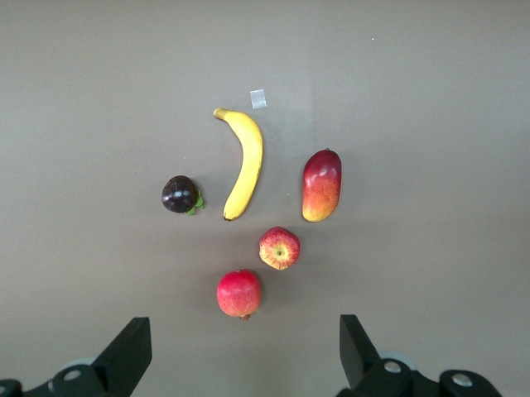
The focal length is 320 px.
Operator: From this view, does the small red apple appear wider than 6.1in? True or false?
Robot: False
Operator: Image-space vertical direction of the small red apple relative to the yellow banana: up or down?
Robot: Down
